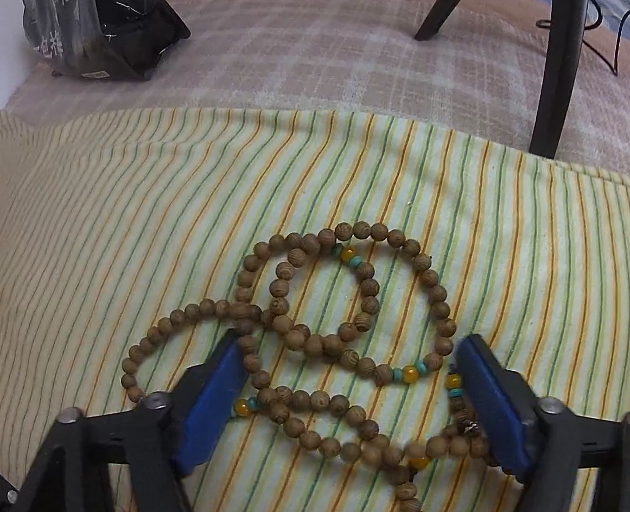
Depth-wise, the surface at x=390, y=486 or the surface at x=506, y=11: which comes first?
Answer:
surface at x=390, y=486
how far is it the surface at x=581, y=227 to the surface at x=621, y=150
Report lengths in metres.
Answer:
0.084
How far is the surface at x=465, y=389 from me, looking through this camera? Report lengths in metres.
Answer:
0.096
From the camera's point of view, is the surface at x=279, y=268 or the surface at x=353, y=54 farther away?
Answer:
surface at x=353, y=54
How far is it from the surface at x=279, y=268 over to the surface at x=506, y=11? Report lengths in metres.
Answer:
0.300
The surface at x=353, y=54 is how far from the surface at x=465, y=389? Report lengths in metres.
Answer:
0.194
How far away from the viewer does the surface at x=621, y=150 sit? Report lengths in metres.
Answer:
0.131
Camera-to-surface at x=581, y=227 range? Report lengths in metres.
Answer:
0.115
